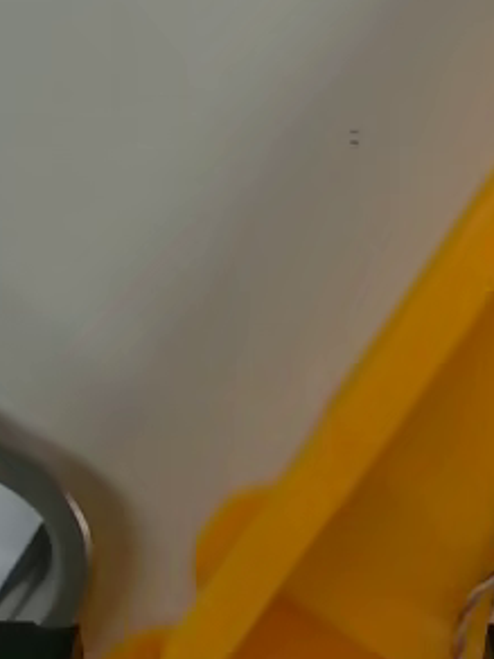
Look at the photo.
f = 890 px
Query: Determine whether pixel 472,177 or pixel 323,432 is closer to the camera.
a) pixel 323,432
b) pixel 472,177
Result: a
Query: I want to know how far pixel 66,204 is from the camera.
a) 50.5 centimetres
b) 16.0 centimetres
c) 28.4 centimetres
Result: c
Query: the depth at pixel 82,141?
a) 27.9 centimetres
b) 16.3 centimetres
c) 47.8 centimetres
Result: a
Query: Camera distance of pixel 492,475?
a) 30.6 centimetres
b) 63.4 centimetres
Result: a
Query: depth of pixel 161,188
a) 122.7 centimetres
b) 59.0 centimetres
c) 28.3 centimetres
Result: c
Query: How far does pixel 490,170 lie from the point of view of this shot?
a) 28.5 centimetres
b) 93.8 centimetres
c) 51.7 centimetres
d) 170.0 centimetres
Result: a
Query: Please estimate how far pixel 323,432 lies from pixel 492,475.
a) 5.6 centimetres
b) 9.9 centimetres
Result: b
Query: What is the Euclidean distance between pixel 472,177 and pixel 82,141?
a) 12.6 centimetres
b) 8.4 centimetres
Result: a
